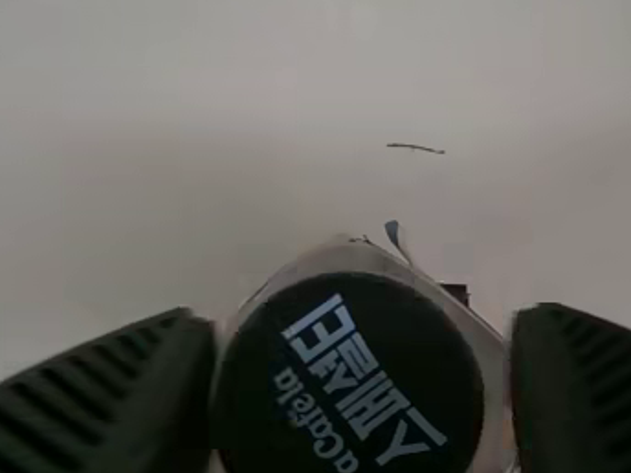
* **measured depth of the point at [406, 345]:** 10.6cm
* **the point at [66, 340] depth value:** 26.9cm
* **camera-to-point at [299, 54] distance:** 29.3cm
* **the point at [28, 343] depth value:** 27.0cm
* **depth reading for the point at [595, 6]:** 28.9cm
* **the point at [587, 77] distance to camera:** 28.0cm
